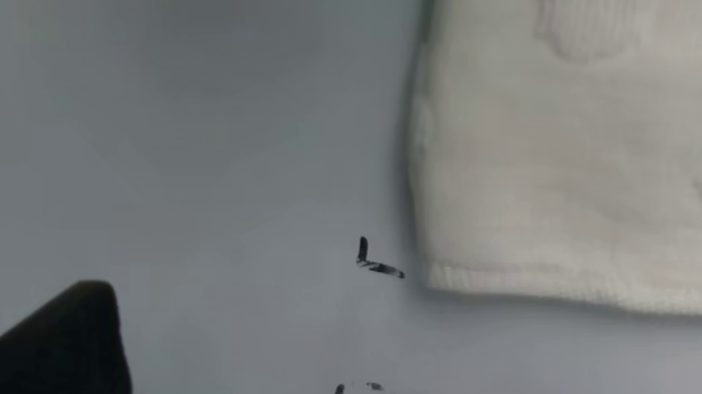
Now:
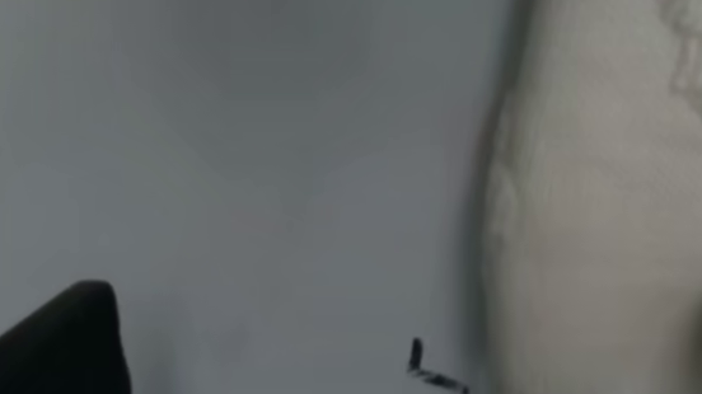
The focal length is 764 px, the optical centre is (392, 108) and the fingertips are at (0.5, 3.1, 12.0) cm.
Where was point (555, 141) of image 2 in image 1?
[457, 75]
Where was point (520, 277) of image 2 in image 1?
[437, 175]
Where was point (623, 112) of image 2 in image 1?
[503, 51]
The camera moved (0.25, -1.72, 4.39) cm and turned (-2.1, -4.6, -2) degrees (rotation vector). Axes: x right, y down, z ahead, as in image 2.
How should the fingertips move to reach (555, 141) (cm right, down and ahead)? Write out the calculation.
Match in image 1: (457, 75)
Lens distortion: small
Without the rotation = (457, 75) rotated by (2.1, 4.6, 2) degrees = (521, 50)
Shift in y = 50 - 141 = -91 px
Pixels from centre = 50 - 108 = -58 px
Depth = (focal length · move down - pixels from centre · move ahead) / shift = (764 · (-1.72) - (-58) · 4.39) / (-91) = (-1314.08 - (-254.62)) / (-91) = -1059.46 / (-91) = 11.6 cm
Right of the camera = (x - centre x) · depth / focal length = (555 - 392) · 11.6 / 764 = 2.5 cm
Down from the camera = (y - centre y) · depth / focal length = (141 - 108) · 11.6 / 764 = 0.5 cm
From the fingertips = (right, down, depth) - fingertips = (2.5, 0.5, 11.6) - (0.5, 3.1, 12.0) = (2.0, -2.6, -0.4) cm
Is that point where the fingertips would close? no
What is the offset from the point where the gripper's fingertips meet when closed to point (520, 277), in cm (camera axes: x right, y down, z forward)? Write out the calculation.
Match in image 1: (437, 175)
Lens distortion: small
Without the rotation = (437, 175) rotated by (2.1, 4.6, 2) degrees = (497, 150)
Shift in y = 150 - 277 = -127 px
Pixels from centre = 150 - 108 = 42 px
Depth = (focal length · move down - pixels from centre · move ahead) / shift = (764 · (-1.72) - 42 · 4.39) / (-127) = (-1314.08 - 184.38) / (-127) = -1498.46 / (-127) = 11.8 cm
Right of the camera = (x - centre x) · depth / focal length = (520 - 392) · 11.8 / 764 = 2.0 cm
Down from the camera = (y - centre y) · depth / focal length = (277 - 108) · 11.8 / 764 = 2.6 cm
From the fingertips = (right, down, depth) - fingertips = (2.0, 2.6, 11.8) - (0.5, 3.1, 12.0) = (1.5, -0.5, -0.2) cm
Is that point where the fingertips would close? yes
